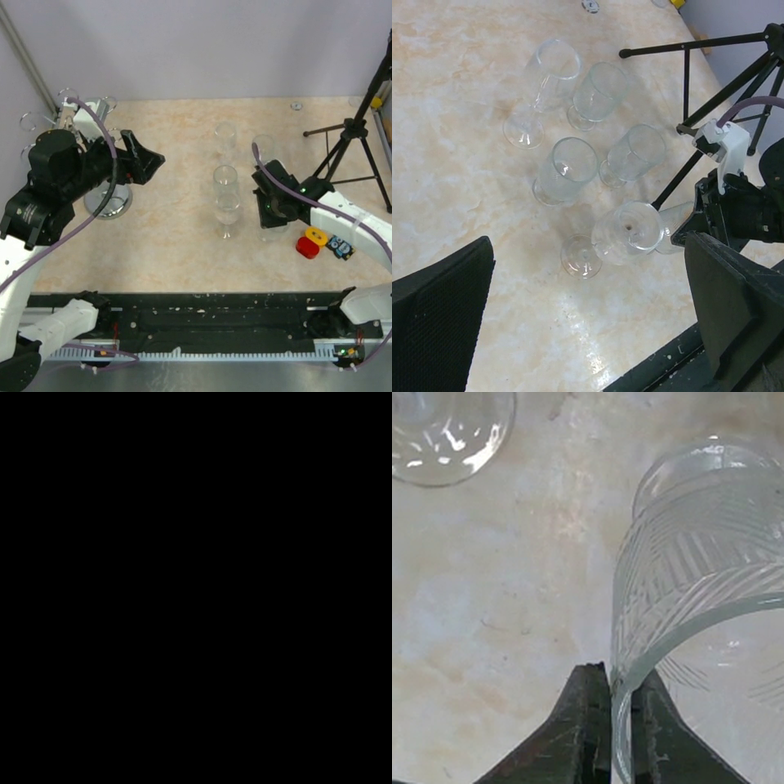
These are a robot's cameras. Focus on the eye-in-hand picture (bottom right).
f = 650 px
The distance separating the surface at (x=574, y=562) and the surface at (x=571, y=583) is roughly 0.4 inches.
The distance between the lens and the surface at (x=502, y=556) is 10.3 inches.
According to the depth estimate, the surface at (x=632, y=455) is 9.4 inches from the camera.
